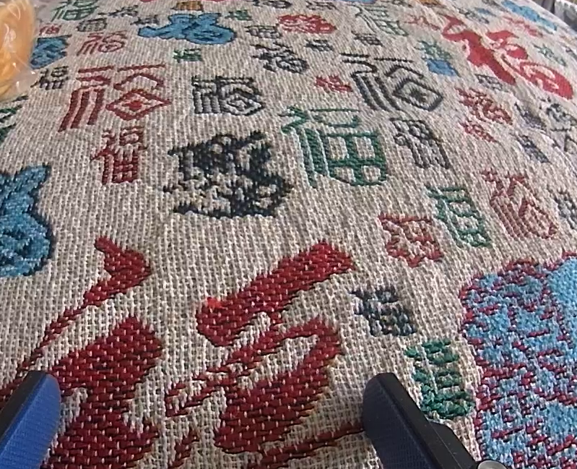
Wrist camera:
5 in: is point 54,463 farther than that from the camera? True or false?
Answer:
false
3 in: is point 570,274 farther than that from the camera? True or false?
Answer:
true
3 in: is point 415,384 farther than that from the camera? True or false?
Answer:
true
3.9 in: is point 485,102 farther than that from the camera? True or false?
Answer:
true
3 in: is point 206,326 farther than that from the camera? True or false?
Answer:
true
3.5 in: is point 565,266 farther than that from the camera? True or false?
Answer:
true
